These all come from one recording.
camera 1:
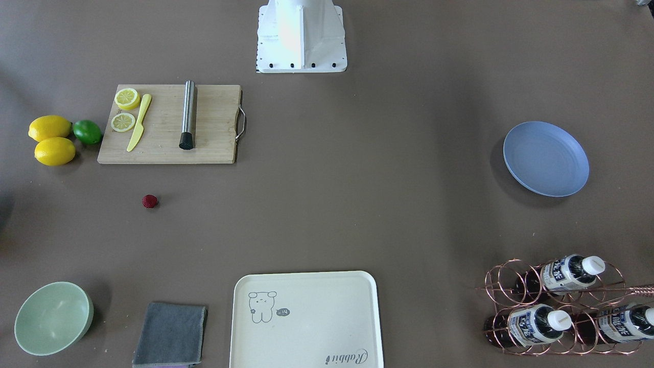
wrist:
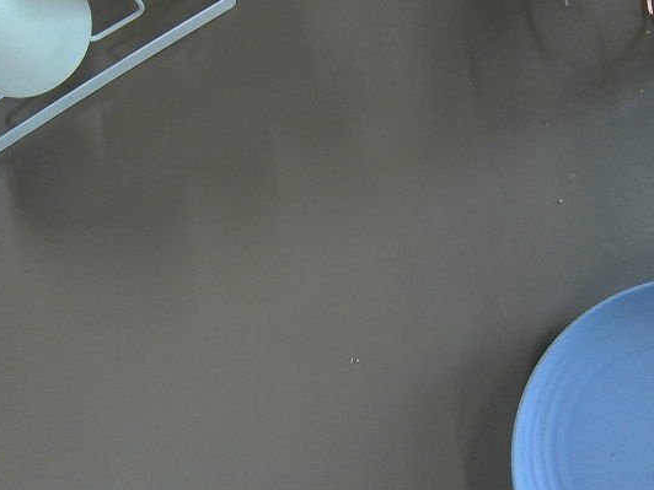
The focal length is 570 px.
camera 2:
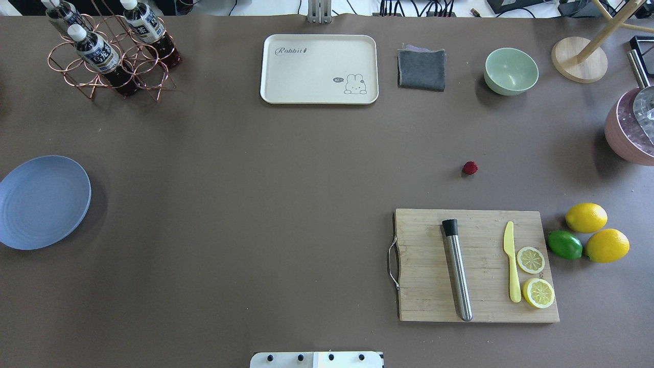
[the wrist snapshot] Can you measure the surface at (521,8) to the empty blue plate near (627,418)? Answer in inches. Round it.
11 inches
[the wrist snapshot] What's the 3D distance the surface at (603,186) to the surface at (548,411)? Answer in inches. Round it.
6 inches
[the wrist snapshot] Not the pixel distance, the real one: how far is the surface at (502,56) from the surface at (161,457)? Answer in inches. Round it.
14 inches
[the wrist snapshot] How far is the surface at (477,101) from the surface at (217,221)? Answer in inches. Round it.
8 inches
